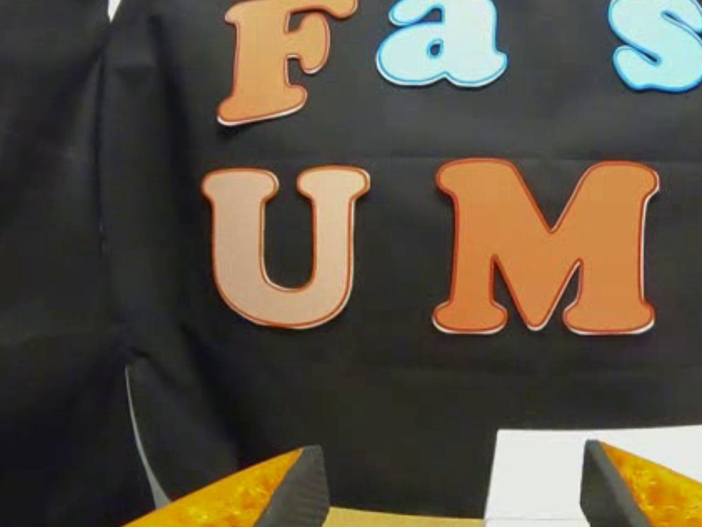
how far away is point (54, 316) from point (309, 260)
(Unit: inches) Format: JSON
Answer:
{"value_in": 18.4}
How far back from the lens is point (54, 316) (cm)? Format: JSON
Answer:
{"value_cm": 81.9}
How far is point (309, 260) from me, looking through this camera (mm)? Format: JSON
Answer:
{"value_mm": 892}
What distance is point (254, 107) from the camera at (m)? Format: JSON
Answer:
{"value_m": 0.924}
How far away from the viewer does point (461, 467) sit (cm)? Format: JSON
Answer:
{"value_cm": 84.5}
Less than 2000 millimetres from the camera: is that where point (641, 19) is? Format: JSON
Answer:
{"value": true}
